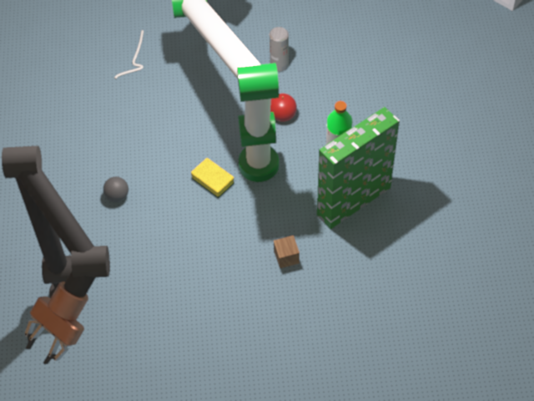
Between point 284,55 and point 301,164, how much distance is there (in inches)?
13.17

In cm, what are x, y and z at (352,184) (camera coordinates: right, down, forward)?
(21.1, -4.0, 273.3)

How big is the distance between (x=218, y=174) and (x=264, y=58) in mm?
436

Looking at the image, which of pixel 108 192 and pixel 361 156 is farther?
pixel 108 192

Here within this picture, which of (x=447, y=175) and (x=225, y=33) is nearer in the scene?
(x=225, y=33)

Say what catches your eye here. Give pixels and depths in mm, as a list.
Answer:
- box (356, 167): 2684 mm
- can (279, 48): 3040 mm

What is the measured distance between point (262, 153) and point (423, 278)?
1.703 ft

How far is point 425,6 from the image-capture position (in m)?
3.255

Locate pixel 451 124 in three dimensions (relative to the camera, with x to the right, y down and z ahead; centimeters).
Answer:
(50.3, -20.5, 301.3)

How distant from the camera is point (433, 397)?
2.577m

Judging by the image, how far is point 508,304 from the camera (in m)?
2.707

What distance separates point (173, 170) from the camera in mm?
2946

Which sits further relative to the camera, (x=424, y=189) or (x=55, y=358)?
(x=424, y=189)

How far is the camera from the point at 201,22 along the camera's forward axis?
2.742 meters

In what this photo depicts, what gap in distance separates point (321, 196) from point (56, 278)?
0.679 meters

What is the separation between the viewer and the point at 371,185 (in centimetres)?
281.4

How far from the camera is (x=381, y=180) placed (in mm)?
2829

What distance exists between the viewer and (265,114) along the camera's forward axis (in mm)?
2656
